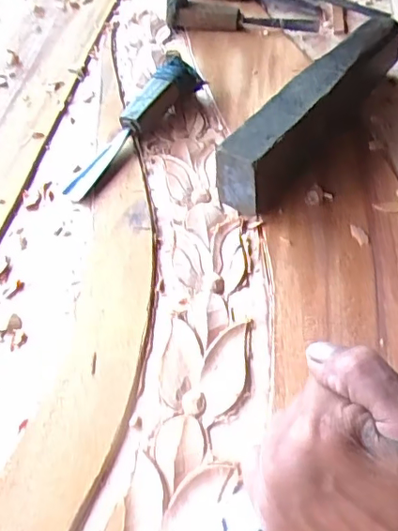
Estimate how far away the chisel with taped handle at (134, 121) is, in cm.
50.3
